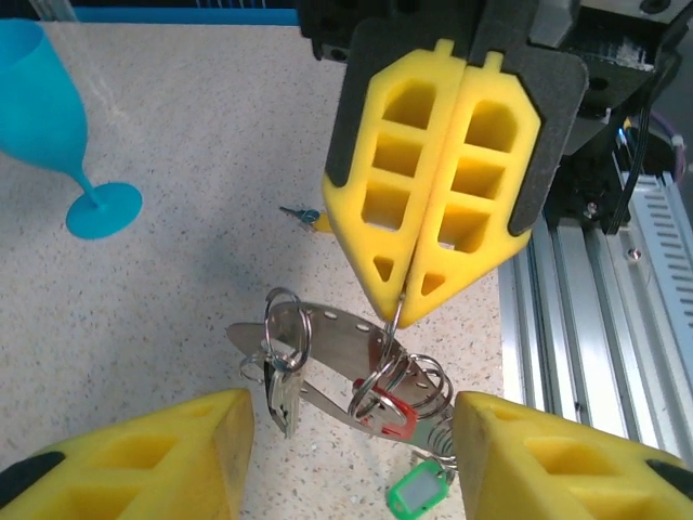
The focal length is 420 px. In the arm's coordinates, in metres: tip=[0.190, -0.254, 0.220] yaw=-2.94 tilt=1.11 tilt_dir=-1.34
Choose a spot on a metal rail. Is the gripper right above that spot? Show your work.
Metal rail: at (598, 306)
Spot straight below the gripper: (371, 513)
Gap right in the image ~ 0.183 m
Gap up in the image ~ 0.144 m
Image right, in the arm's axes = (cos(yaw), sin(yaw)) = (cos(-2.94), sin(-2.94)) = (-0.980, -0.200)
Image up, in the arm's axes = (-sin(yaw), cos(yaw)) = (0.200, -0.980)
Move = gap right * image right + gap up * image up = 0.183 * (-0.980, -0.200) + 0.144 * (0.200, -0.980) = (-0.151, -0.178) m
New position = tip + move = (0.190, -0.254) + (-0.151, -0.178) = (0.039, -0.432) m
Distance to move = sqrt((-0.151)**2 + (-0.178)**2) = 0.233 m
Lined up (within 0.02 m)? 0.233 >= 0.02, so no
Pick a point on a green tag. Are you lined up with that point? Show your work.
Green tag: at (419, 492)
Spot straight below the gripper: (371, 513)
Gap right in the image ~ 0.030 m
Gap up in the image ~ 0.012 m
Image right, in the arm's axes = (cos(yaw), sin(yaw)) = (cos(-2.94), sin(-2.94)) = (-0.980, -0.200)
Image up, in the arm's axes = (-sin(yaw), cos(yaw)) = (0.200, -0.980)
Move = gap right * image right + gap up * image up = 0.030 * (-0.980, -0.200) + 0.012 * (0.200, -0.980) = (-0.027, -0.018) m
New position = tip + move = (0.190, -0.254) + (-0.027, -0.018) = (0.163, -0.272) m
Distance to move = sqrt((-0.027)**2 + (-0.018)**2) = 0.032 m
Lined up (within 0.02 m)? 0.032 >= 0.02, so no
